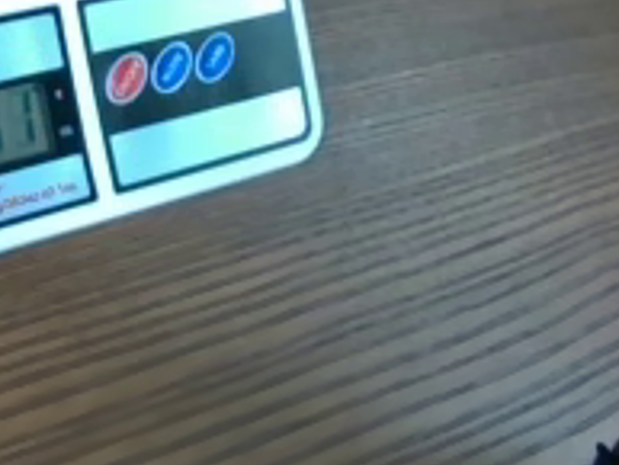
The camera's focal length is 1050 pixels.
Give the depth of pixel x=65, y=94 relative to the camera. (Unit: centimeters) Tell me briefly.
The camera is separated from pixel x=65, y=94 by 27.8 centimeters.

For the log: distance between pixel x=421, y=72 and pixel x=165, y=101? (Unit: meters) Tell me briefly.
The actual distance between pixel x=421, y=72 and pixel x=165, y=101 is close to 0.106 meters.

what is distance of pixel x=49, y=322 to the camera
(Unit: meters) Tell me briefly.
Pixel x=49, y=322 is at a depth of 0.296 meters.

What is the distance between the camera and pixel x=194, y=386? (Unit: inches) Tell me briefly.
The depth of pixel x=194, y=386 is 12.6 inches.

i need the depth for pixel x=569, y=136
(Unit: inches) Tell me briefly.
Pixel x=569, y=136 sits 15.7 inches from the camera.

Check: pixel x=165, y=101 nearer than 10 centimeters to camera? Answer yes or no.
no

